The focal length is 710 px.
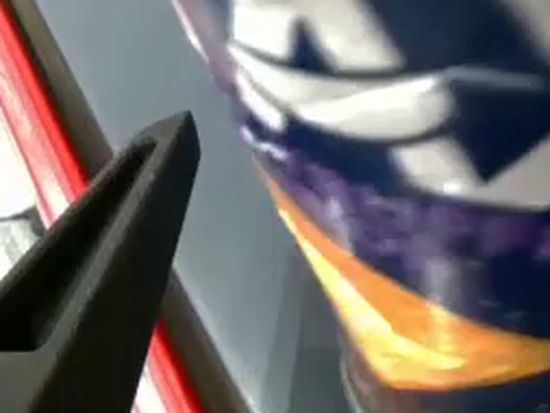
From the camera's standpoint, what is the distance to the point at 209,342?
0.180 meters

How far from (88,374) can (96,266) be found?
13 millimetres

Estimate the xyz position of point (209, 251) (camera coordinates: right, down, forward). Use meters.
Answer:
(-0.015, 0.011, 0.191)

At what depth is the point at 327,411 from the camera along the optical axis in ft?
0.539

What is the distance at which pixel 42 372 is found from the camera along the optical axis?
80 millimetres

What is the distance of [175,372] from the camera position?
0.178 meters

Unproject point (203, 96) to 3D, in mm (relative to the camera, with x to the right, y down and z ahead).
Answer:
(-19, -32, 214)

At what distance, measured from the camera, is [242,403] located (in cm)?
17.1

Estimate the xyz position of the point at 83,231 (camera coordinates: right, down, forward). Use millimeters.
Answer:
(-24, 3, 101)

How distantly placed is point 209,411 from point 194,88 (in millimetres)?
92

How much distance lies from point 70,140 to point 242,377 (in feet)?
0.307

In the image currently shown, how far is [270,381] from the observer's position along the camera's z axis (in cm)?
17.1

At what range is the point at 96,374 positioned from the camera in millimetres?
91

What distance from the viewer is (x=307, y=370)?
170 mm

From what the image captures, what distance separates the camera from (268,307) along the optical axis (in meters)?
0.180
